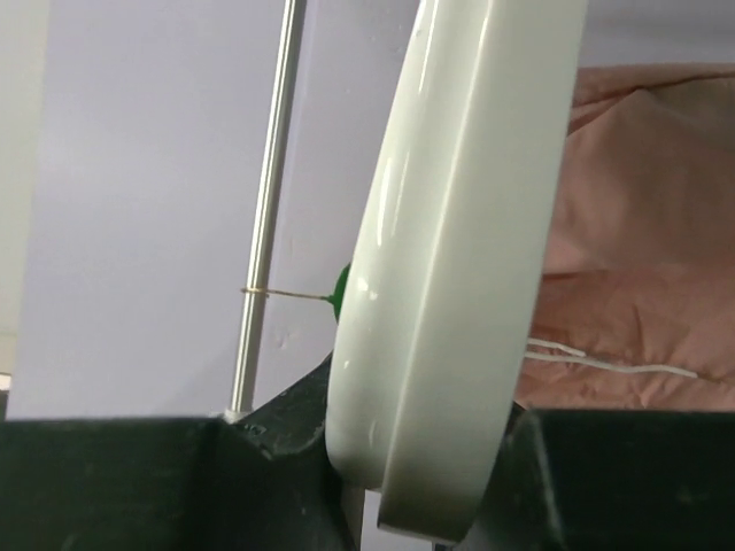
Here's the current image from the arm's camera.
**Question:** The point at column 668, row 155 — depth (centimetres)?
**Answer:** 32.0

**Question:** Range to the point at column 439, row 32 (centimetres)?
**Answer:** 6.6

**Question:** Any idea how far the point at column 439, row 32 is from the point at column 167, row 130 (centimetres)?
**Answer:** 66.7

